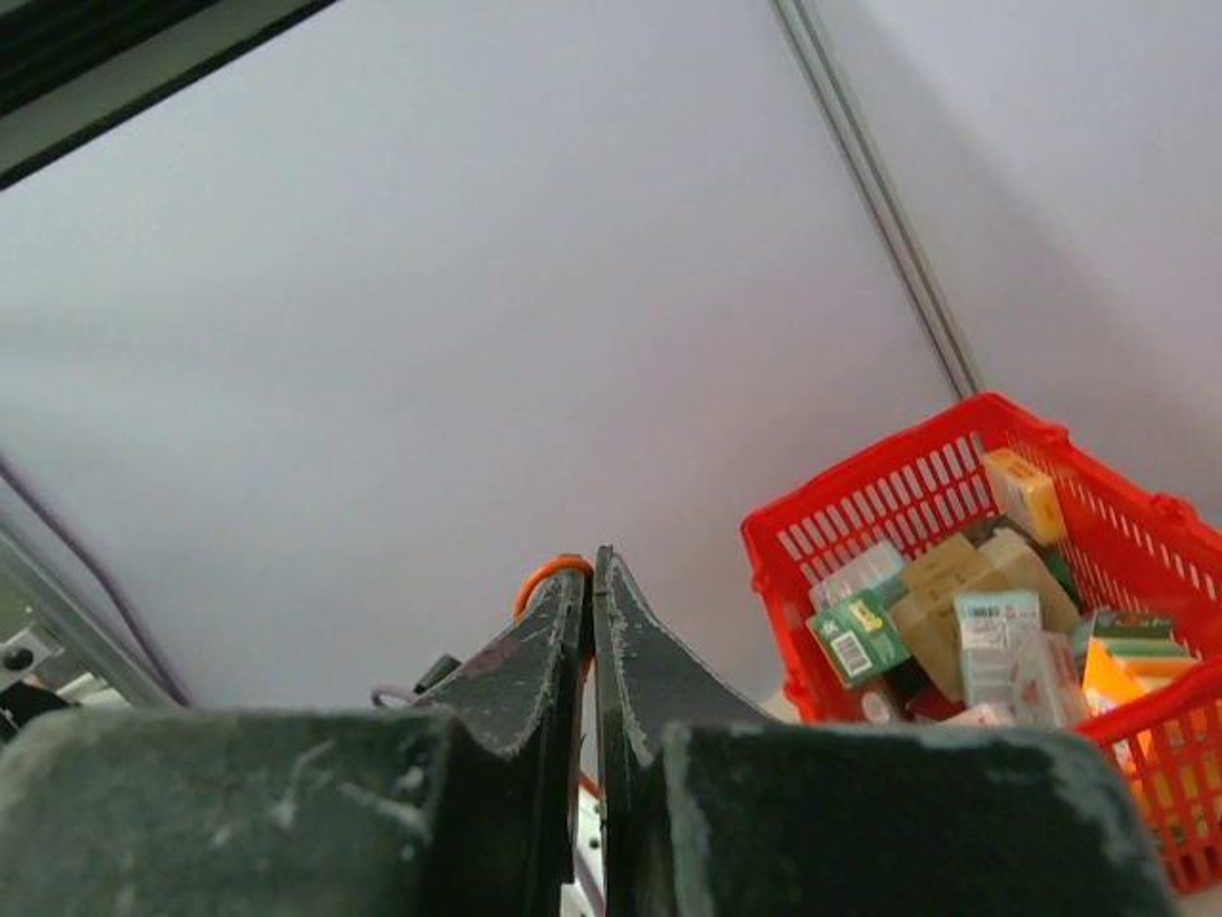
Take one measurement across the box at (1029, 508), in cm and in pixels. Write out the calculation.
True span ≈ 10.3 cm
Opposite edges: (1009, 449), (1042, 543)
Span in the image = √((1042 − 1009)² + (543 − 449)²) = 100 px
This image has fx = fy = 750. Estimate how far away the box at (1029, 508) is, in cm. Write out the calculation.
Distance = focal length × true span / span in the image = 750 × 10.3 / 100 = 77.3 cm
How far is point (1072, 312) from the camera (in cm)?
81.9
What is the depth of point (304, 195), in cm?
76.2
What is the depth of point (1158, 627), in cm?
59.2
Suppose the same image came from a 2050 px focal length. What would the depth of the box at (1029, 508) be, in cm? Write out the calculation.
Distance = focal length × true span / span in the image = 2050 × 10.3 / 100 = 211.2 cm
